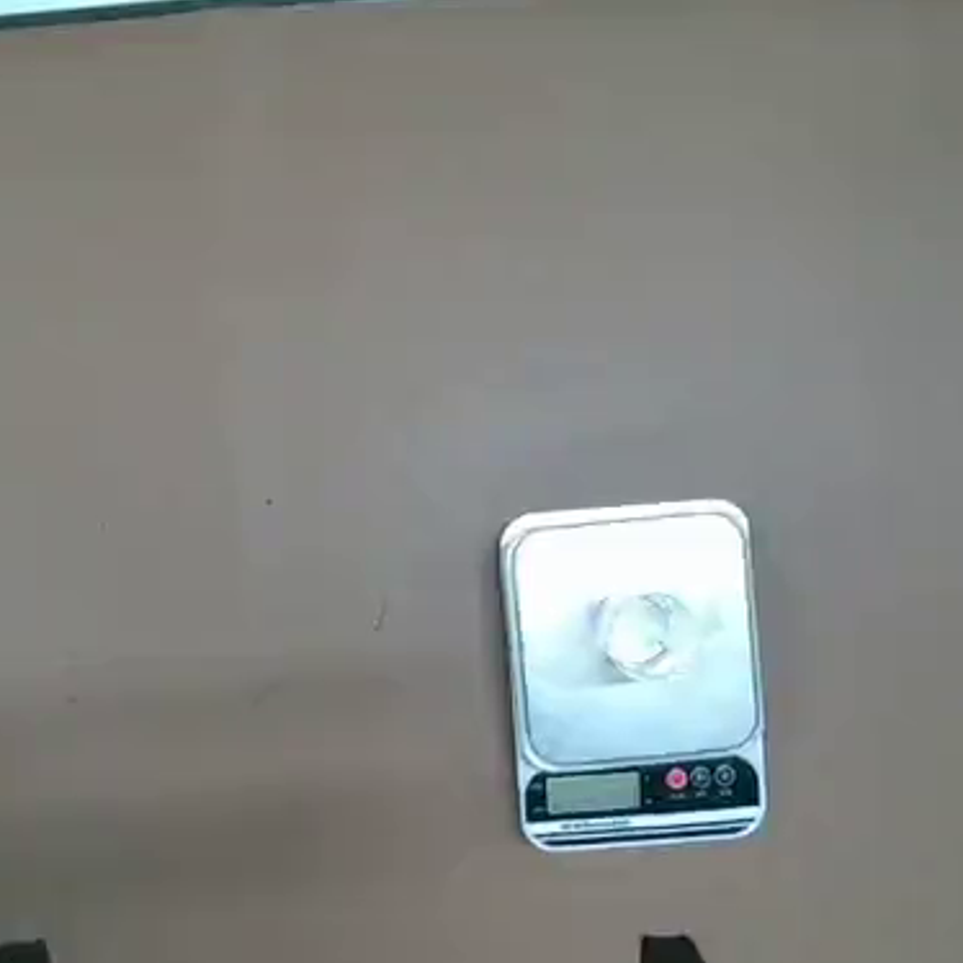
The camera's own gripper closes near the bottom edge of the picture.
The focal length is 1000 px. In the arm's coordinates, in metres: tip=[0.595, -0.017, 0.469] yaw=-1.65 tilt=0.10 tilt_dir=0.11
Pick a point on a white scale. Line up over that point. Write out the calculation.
White scale: at (626, 601)
Spot straight below the gripper: (413, 669)
Offset right in the image ≈ 0.124 m
Offset up in the image ≈ 0.041 m
Image right, in the arm's axes = (cos(yaw), sin(yaw)) = (cos(-1.65), sin(-1.65)) = (-0.079, -0.997)
Image up, in the arm's axes = (-sin(yaw), cos(yaw)) = (0.997, -0.079)
Move = offset right × image right + offset up × image up = 0.124 × (-0.079, -0.997) + 0.041 × (0.997, -0.079) = (0.031, -0.127) m
New position = tip + move = (0.595, -0.017) + (0.031, -0.127) = (0.626, -0.144) m
Distance to move = √(0.031² + (-0.127)²) = 0.131 m
Already lined up (within 0.02 m)? 0.131 ≥ 0.02, so no
